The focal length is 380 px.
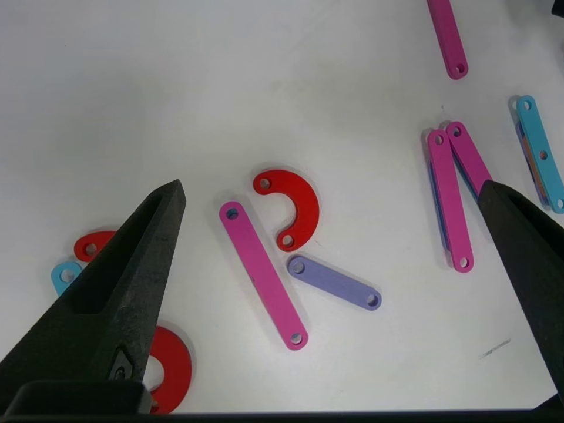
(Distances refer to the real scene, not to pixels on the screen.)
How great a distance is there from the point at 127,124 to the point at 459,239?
0.29 metres

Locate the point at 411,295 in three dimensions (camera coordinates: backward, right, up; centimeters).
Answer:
(-33.3, 11.6, -7.5)

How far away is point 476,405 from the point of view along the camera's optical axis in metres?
0.34

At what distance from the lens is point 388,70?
0.33 metres

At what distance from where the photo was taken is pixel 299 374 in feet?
1.04

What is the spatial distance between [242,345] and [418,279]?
6.42 inches

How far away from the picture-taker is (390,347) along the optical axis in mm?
329

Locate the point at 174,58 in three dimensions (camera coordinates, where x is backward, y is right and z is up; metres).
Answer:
(-0.305, -0.085, 0.122)

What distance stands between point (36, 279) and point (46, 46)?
17.4cm

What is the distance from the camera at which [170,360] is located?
29.4 cm

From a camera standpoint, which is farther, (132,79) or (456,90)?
(456,90)

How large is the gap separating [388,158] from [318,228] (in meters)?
0.09

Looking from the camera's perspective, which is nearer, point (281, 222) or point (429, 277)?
point (281, 222)

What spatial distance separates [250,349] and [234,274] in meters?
0.06

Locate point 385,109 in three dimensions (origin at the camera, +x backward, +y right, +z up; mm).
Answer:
(-332, 93, 91)

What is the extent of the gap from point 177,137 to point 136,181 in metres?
0.05

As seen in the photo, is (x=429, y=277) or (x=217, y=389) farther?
(x=429, y=277)

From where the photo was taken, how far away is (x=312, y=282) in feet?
1.03

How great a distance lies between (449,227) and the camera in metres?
0.33

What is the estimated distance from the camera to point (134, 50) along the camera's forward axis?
30.1 centimetres

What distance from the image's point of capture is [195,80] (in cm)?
30.7
